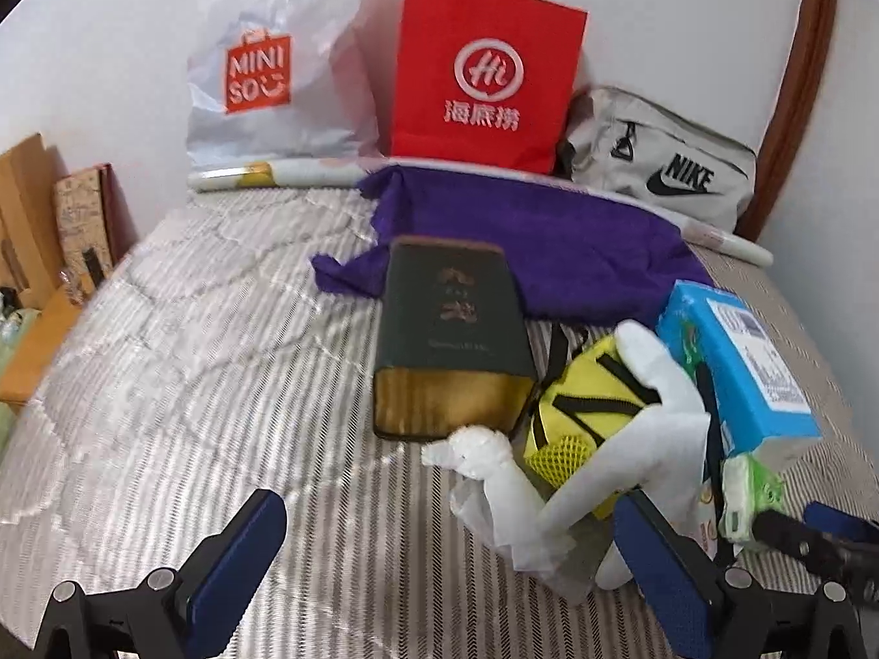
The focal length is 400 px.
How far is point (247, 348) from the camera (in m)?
0.252
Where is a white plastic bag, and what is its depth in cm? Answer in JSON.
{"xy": [275, 65], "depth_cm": 30.7}
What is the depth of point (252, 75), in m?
0.310
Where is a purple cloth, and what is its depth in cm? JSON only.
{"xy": [562, 241], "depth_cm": 39.1}
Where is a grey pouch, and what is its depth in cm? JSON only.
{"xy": [659, 156], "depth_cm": 44.1}
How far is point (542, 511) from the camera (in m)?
0.175
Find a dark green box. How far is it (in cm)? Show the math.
Location: (451, 332)
Opposite edges: (377, 336), (530, 349)
Apparent span = √((530 - 377)² + (349 - 336)²) = 154 px
Physical span ≈ 7.5 cm
Depth = focal length × physical span / apparent span = 400 × 7.5 / 154 = 19.5 cm
